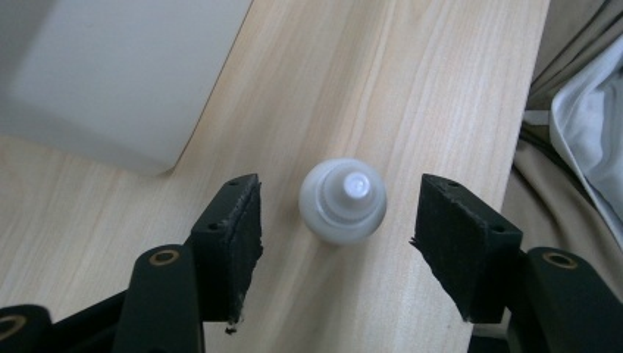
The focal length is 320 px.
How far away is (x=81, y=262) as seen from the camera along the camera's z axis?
0.15 metres

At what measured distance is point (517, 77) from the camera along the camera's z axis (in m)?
0.17

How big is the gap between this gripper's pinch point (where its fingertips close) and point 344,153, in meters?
0.05

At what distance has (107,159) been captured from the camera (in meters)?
0.12

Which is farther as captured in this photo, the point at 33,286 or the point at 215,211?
the point at 33,286

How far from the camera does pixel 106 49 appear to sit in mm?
90

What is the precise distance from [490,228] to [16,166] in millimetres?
212

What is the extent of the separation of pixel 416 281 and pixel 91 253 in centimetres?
15.8

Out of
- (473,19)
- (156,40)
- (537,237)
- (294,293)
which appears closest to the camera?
(156,40)

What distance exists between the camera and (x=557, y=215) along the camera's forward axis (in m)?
0.23

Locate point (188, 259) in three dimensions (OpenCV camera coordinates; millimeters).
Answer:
(-25, 17, 66)

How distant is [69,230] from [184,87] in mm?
94

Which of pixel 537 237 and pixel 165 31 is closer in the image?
pixel 165 31

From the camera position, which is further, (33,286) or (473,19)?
(473,19)

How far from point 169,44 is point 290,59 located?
0.07 metres

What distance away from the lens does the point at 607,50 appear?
0.821ft

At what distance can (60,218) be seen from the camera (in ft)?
0.52

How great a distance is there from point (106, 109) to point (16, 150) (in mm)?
110

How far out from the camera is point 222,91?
168 millimetres

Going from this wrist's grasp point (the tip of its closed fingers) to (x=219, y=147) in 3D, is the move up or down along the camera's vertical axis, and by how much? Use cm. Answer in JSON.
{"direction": "up", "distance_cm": 2.1}

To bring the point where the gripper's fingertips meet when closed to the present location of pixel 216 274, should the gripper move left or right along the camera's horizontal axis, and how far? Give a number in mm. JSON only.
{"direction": "left", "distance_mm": 32}

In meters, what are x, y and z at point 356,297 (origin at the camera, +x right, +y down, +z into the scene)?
(0.022, 0.058, 0.151)

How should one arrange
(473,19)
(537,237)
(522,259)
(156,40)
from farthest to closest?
1. (537,237)
2. (473,19)
3. (156,40)
4. (522,259)

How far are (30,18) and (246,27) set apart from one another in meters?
0.12

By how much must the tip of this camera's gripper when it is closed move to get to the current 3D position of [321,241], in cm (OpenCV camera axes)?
(-0.5, 2.5, 4.2)

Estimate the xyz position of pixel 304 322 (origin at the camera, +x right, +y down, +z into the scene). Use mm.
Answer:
(-2, 69, 149)

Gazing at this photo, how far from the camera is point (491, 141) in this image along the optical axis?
164 mm
